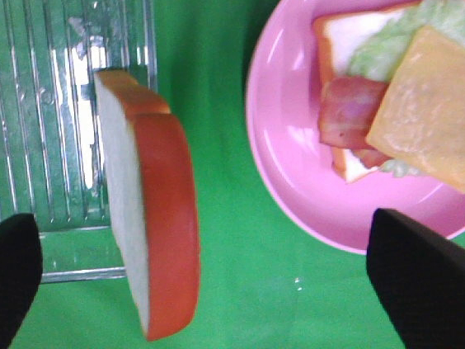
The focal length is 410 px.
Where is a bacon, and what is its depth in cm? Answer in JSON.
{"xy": [351, 99], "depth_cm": 25.0}
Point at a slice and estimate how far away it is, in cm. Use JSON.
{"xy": [146, 153], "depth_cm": 14.0}
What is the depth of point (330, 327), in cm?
32.9
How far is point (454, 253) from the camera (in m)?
0.091
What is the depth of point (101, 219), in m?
0.278
